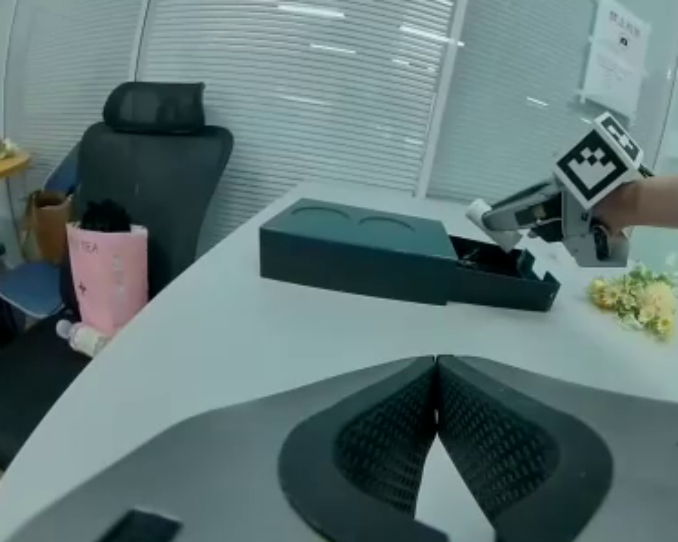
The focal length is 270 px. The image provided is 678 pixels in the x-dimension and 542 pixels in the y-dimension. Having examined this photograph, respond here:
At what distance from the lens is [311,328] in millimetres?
302

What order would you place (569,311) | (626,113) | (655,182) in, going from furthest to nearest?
(626,113)
(569,311)
(655,182)

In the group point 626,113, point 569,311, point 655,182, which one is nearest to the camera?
point 655,182

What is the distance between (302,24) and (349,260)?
33.37 inches

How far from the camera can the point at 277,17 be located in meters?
0.695

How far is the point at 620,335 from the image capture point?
0.260 m

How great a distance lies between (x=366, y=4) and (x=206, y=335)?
967mm

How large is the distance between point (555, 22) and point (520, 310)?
1.075 metres

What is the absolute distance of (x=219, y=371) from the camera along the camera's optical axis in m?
0.245

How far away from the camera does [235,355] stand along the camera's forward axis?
26.2cm

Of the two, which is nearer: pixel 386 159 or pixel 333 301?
pixel 333 301

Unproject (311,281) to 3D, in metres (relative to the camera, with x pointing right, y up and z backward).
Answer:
(-0.034, -0.013, -0.361)

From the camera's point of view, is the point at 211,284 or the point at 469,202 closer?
the point at 211,284

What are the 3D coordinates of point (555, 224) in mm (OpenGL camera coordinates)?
(245, 48, -247)

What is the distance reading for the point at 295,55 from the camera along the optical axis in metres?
0.747

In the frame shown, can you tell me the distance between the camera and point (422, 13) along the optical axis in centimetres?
61.8

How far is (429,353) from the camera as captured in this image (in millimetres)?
270

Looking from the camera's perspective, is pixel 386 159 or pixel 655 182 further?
pixel 386 159

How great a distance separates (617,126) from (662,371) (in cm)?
32.1

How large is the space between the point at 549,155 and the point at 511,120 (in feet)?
0.717

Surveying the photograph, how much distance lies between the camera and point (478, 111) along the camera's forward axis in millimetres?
742

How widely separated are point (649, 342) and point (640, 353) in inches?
1.94

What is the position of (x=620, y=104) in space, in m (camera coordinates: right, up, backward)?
(1.097, 0.664, -0.587)
